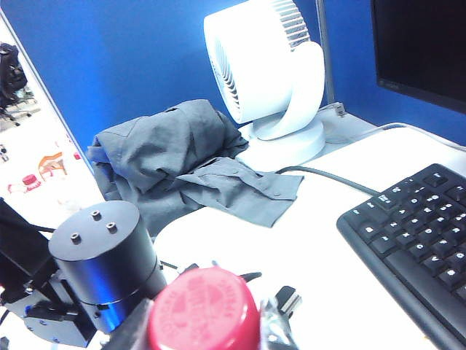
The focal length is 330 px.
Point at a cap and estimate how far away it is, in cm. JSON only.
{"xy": [204, 310], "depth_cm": 8.8}
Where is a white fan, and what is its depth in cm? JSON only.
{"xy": [269, 81], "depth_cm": 51.9}
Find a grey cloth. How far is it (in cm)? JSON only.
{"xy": [183, 161], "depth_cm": 52.6}
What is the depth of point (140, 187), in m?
0.521
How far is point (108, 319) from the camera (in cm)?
21.8
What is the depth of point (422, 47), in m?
0.313
